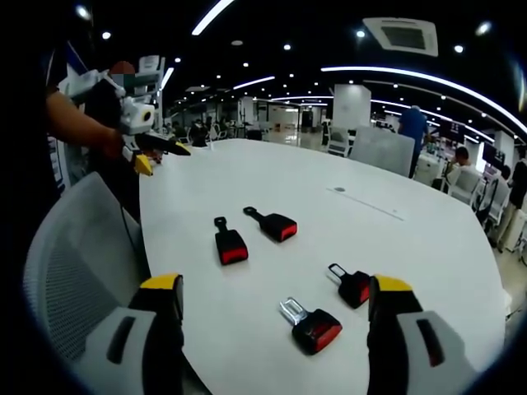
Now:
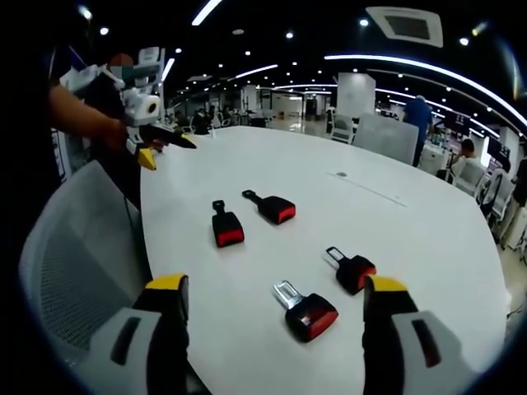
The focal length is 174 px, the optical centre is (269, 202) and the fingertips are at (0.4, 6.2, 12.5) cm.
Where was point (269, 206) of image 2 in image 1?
[271, 224]
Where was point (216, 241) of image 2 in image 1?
[219, 259]
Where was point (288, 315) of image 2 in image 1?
[295, 330]
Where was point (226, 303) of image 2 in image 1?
[232, 319]
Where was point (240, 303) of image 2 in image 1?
[246, 319]
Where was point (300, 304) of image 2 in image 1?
[306, 320]
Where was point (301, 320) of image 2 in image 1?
[308, 334]
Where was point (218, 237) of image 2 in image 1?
[222, 255]
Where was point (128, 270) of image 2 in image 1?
[130, 287]
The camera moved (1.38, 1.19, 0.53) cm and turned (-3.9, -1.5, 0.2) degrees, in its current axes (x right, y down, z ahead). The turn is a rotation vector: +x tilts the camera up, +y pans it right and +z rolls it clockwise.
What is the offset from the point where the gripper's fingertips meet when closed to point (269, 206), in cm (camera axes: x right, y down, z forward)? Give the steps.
In image 1: (271, 224)
Lens distortion: small
Corrected for the turn = (271, 224) rotated by (3.9, 1.5, -0.2) degrees = (276, 212)
Disparity in x = 276 - 269 = 7 px, too small to triangulate
Estimated depth ~ 34.3 cm
Right of the camera = (x - centre x) * depth / focal length = (269 - 269) * 34.3 / 174 = 0.0 cm
Down from the camera = (y - centre y) * depth / focal length = (206 - 202) * 34.3 / 174 = 0.8 cm
Offset = (right, down, depth) - fingertips = (0.0, 0.8, 34.3) - (0.4, 6.2, 12.5) = (-0.4, -5.4, 21.8) cm
Between the fingers? no
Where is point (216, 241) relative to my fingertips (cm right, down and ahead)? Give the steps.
In image 1: (219, 259)
Lens distortion: small
Corrected for the turn = (219, 259) rotated by (3.9, 1.5, -0.2) degrees = (225, 246)
Disparity in x = 225 - 216 = 9 px, too small to triangulate
Estimated depth ~ 28.2 cm
Right of the camera ~ -9.1 cm
Down from the camera ~ 6.7 cm
Offset = (right, down, depth) - fingertips = (-9.1, 6.7, 28.2) - (0.4, 6.2, 12.5) = (-9.5, 0.5, 15.7) cm
Between the fingers? no
